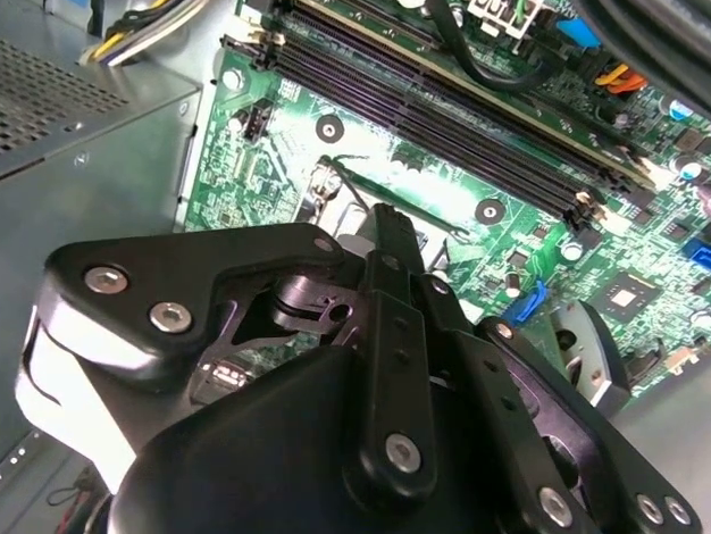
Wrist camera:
[request] The spot at pixel (145, 139) or the spot at pixel (28, 165): which one is nearer the camera? Tell me briefly.
[reply] the spot at pixel (28, 165)
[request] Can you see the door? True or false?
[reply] false
[request] Give a pixel on the board, and its distance along the optical axis in millimeters.
[reply] (445, 167), 183 millimeters
[request] Tell me the distance from the viewpoint to the spot at pixel (63, 44). Roughly is fine. Tell me briefly.
[reply] Looks like 174 millimeters.
